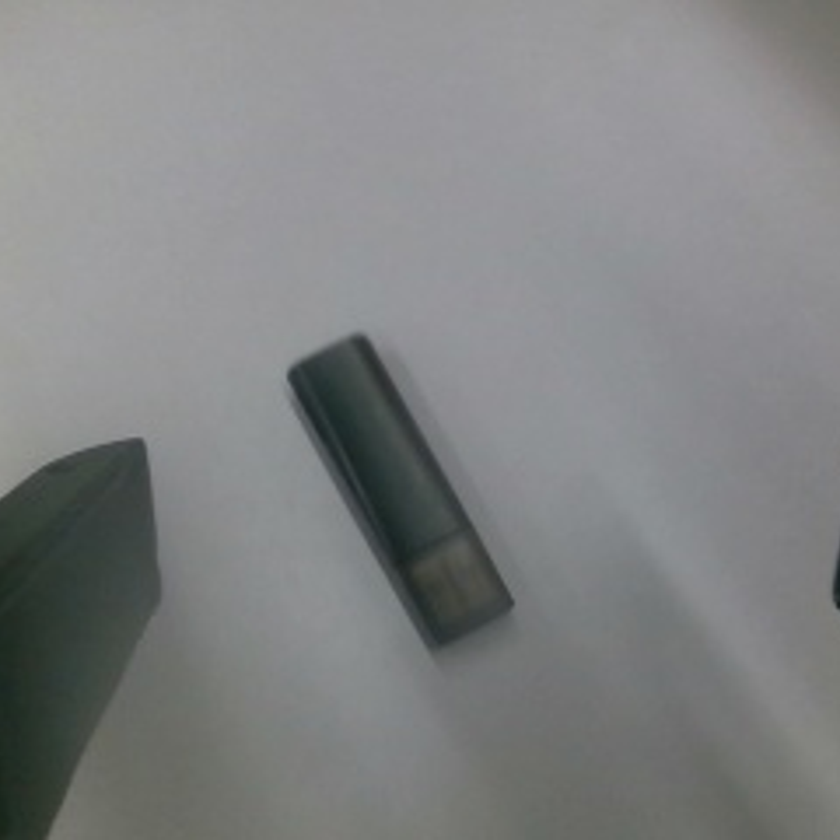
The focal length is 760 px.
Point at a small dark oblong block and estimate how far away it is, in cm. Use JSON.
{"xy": [351, 411], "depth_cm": 14.6}
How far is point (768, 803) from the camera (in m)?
0.125
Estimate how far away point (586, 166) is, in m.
0.176
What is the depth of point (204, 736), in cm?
13.4
